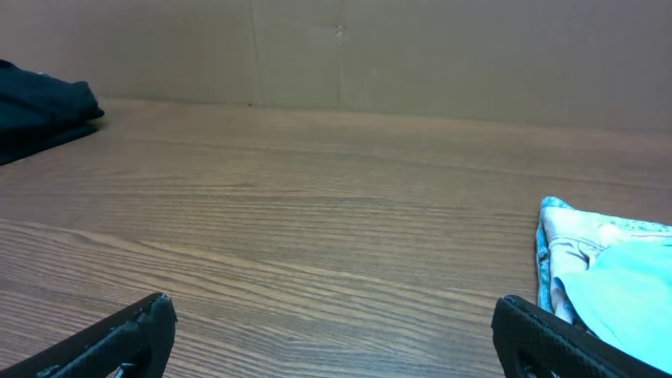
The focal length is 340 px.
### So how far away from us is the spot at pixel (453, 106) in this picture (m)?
0.59 meters.

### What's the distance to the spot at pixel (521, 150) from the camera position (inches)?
20 inches.

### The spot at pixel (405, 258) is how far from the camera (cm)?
33 centimeters.

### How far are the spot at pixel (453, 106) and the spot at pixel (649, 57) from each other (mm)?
272 millimeters.

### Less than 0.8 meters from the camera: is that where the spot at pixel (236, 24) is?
Yes.

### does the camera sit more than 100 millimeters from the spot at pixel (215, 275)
Yes.

